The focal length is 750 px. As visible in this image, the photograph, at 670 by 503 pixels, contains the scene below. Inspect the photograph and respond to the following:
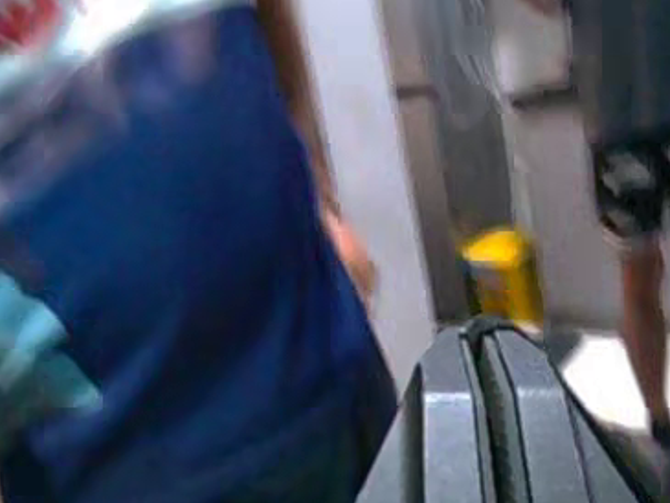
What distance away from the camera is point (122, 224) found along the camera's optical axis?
0.437m

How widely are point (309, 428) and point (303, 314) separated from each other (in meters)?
0.078

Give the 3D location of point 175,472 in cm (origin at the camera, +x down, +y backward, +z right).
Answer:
(13.6, -46.7, -9.7)

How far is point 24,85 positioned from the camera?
1.338 ft

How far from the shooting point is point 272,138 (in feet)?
1.635

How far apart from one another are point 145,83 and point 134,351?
6.21 inches

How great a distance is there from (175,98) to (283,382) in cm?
19.5

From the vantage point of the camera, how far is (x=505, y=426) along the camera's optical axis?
8.1cm

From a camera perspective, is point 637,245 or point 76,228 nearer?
point 76,228

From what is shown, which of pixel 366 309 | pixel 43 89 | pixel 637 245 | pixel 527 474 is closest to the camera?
pixel 527 474

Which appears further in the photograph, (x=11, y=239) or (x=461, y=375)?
(x=11, y=239)

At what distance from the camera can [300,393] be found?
0.506 meters

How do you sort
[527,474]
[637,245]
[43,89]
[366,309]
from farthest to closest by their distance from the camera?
[637,245]
[366,309]
[43,89]
[527,474]

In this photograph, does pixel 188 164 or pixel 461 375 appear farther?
pixel 188 164

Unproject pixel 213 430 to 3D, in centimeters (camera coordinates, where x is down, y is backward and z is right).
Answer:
(11.3, -47.8, -7.5)

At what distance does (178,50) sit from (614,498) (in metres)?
0.426

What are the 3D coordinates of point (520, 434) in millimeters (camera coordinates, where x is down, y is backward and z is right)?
(20, -79, 20)

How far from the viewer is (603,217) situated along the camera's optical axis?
1216 mm

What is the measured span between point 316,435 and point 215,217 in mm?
166

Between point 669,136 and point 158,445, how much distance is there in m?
0.922

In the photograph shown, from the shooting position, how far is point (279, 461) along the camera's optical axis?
1.615 ft

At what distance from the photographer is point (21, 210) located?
0.418 m

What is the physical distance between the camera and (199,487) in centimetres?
46.7
